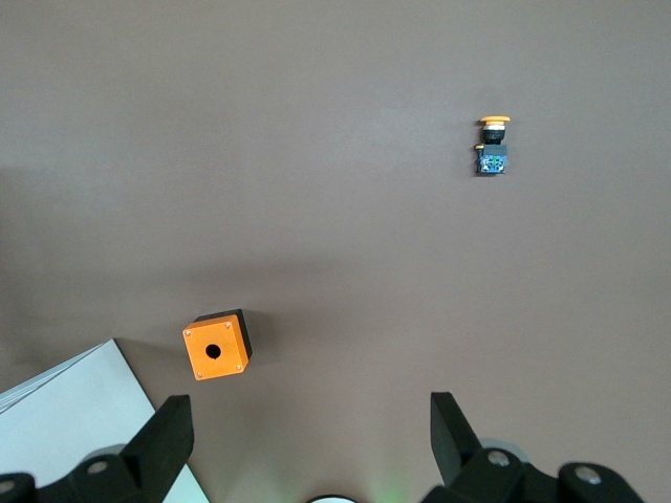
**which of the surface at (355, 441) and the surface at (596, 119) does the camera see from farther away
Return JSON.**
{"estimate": "surface at (355, 441)"}

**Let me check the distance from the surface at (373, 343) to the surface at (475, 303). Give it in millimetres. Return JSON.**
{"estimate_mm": 167}

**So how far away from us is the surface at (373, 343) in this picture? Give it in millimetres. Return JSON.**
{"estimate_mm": 631}

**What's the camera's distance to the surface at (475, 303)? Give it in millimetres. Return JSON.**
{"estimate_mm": 618}

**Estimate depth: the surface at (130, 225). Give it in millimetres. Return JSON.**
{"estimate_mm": 608}

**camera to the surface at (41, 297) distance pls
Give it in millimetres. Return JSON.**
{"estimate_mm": 627}

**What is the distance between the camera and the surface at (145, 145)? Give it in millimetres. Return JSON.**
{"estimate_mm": 589}

